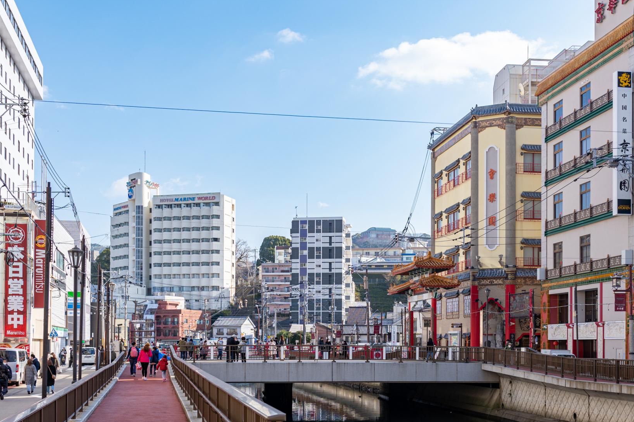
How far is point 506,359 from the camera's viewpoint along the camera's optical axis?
42260 mm

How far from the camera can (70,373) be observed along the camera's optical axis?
63534 mm

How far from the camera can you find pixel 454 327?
202 feet

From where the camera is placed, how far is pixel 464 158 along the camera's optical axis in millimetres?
61264

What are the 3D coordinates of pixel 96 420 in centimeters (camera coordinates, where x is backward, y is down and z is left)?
(-2022, 535, 561)

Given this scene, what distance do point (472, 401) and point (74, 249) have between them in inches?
993

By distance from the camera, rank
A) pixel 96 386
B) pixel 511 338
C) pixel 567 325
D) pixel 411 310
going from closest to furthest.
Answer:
1. pixel 96 386
2. pixel 567 325
3. pixel 511 338
4. pixel 411 310

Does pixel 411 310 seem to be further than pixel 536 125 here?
Yes

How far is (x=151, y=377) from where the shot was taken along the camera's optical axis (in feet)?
139

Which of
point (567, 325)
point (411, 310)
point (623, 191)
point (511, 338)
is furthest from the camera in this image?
point (411, 310)

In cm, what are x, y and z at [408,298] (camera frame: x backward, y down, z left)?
(-7750, 853, -894)

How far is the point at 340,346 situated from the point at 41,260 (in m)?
24.1

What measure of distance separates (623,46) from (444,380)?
20.4 metres

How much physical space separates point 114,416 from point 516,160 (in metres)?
43.2

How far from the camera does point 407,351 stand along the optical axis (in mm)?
46534

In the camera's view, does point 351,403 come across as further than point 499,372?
Yes

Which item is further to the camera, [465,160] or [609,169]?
[465,160]

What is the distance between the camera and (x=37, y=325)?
66028 mm

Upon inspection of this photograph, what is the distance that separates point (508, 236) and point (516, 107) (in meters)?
9.56

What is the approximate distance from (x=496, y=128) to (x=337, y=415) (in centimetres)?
2407

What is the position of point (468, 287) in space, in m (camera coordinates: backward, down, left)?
(-58.75, 5.69, -11.17)

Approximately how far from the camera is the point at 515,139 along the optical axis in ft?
191

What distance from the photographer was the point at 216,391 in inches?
574
